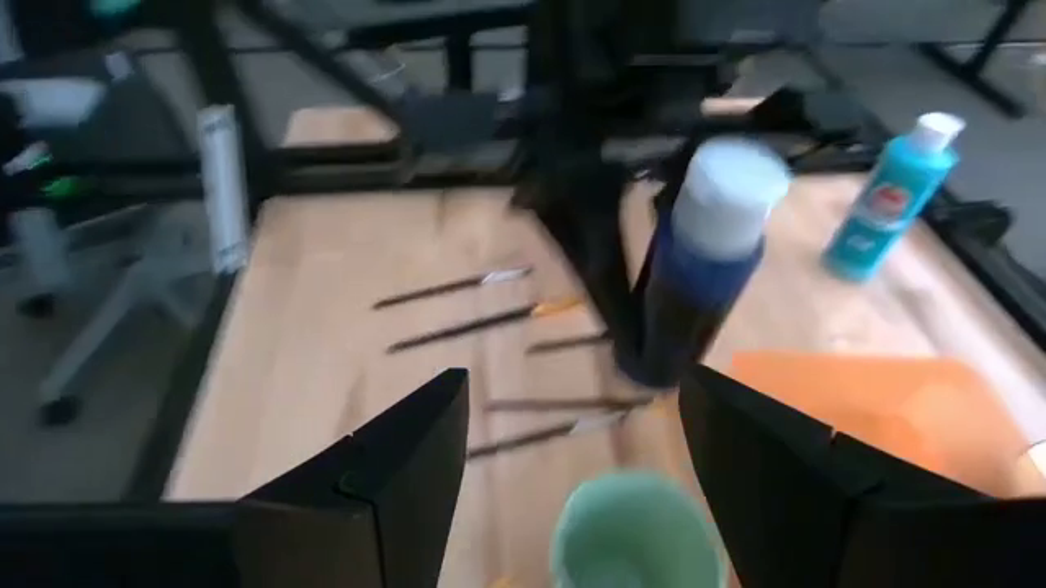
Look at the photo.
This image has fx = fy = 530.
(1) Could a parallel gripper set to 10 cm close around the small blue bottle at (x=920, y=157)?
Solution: Yes
